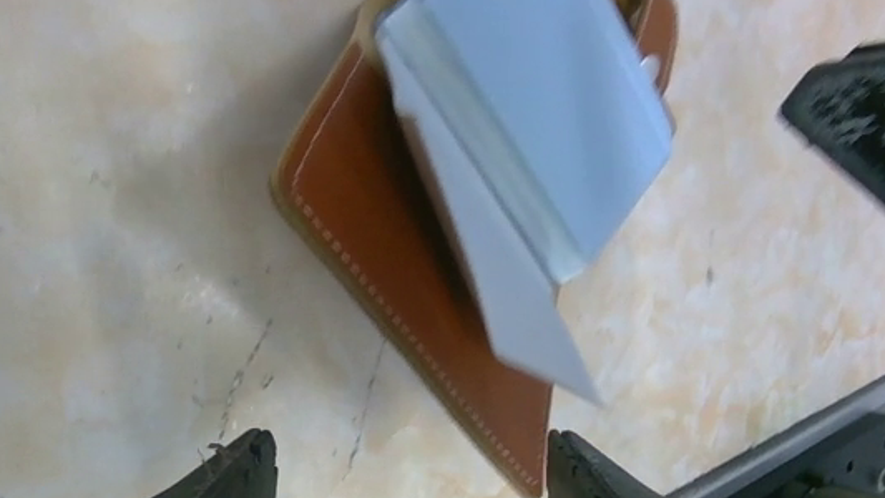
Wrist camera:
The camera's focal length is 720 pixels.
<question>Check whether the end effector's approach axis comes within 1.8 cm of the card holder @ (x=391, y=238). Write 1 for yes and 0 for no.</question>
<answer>0</answer>
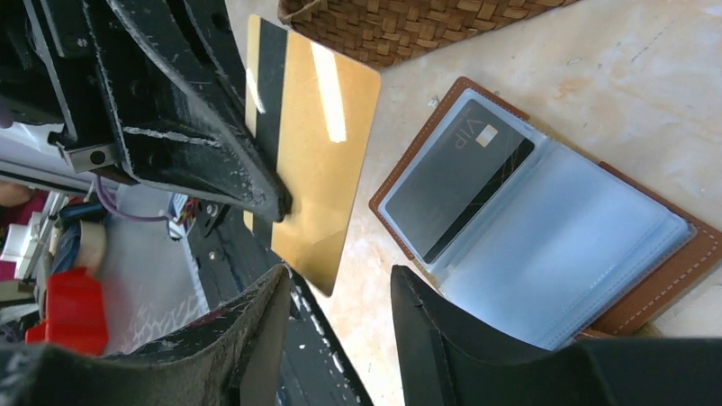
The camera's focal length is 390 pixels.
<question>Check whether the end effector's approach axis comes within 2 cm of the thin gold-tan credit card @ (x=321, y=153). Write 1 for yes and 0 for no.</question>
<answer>0</answer>
